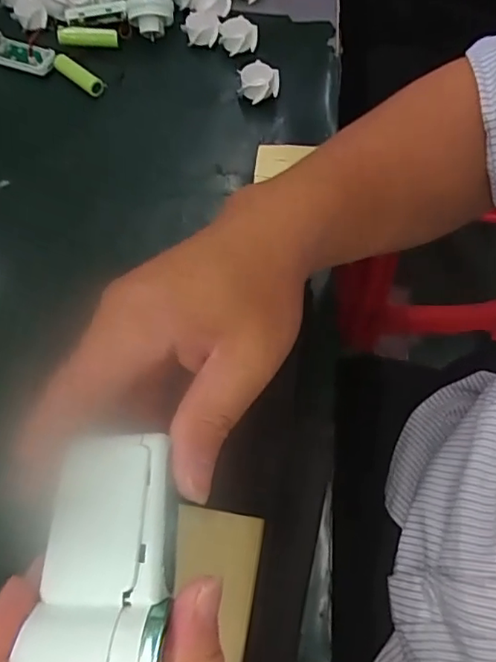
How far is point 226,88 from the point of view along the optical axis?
464 millimetres

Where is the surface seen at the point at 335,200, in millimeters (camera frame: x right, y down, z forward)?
(42, -64, 274)

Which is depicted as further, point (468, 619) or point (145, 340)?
point (468, 619)

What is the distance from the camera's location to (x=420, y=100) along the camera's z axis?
32.1 cm

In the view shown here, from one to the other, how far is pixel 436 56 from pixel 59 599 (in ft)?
2.087

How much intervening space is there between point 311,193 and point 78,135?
0.250m

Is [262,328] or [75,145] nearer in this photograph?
[262,328]

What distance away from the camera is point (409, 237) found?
33.0 cm

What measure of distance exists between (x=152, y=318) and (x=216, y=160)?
0.249m

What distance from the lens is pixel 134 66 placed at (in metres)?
0.478

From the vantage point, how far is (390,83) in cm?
68.7

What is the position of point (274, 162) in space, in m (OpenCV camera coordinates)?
(0.020, -0.125, 0.417)

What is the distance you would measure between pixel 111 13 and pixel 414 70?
1.157 feet

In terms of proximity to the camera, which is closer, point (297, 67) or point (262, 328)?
point (262, 328)

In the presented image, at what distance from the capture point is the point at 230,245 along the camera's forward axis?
0.232m

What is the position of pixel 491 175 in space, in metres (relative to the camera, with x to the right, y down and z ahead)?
(0.144, -0.092, 0.332)

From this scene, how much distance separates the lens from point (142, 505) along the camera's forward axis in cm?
19.6

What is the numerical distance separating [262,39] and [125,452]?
0.404m

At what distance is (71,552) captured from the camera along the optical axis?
195 millimetres

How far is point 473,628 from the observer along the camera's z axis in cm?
27.8

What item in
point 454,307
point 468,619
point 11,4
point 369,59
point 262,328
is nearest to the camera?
point 262,328

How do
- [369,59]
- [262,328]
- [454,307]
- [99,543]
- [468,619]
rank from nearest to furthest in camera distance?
[99,543]
[262,328]
[468,619]
[369,59]
[454,307]

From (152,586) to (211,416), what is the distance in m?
0.060
